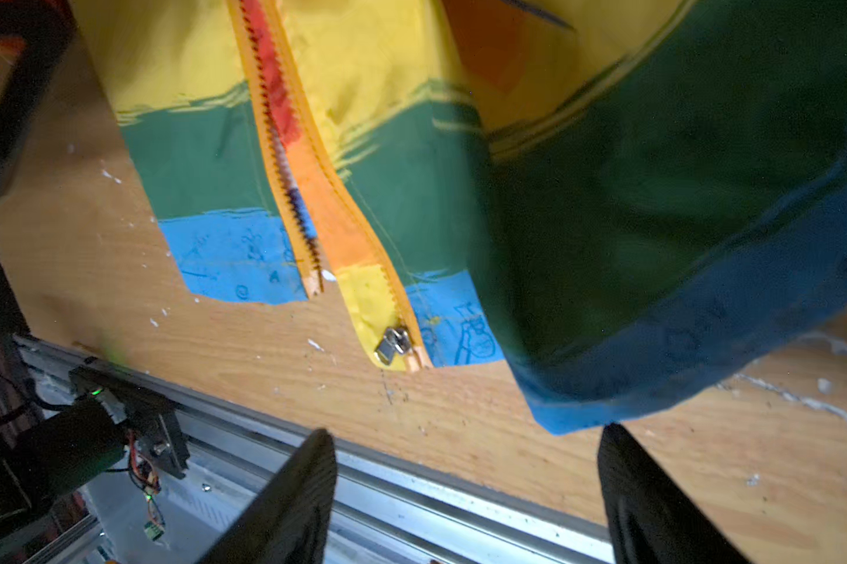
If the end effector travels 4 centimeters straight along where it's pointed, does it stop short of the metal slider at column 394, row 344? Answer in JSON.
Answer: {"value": true}
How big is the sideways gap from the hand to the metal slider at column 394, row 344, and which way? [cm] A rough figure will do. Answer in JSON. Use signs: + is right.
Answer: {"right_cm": -3}
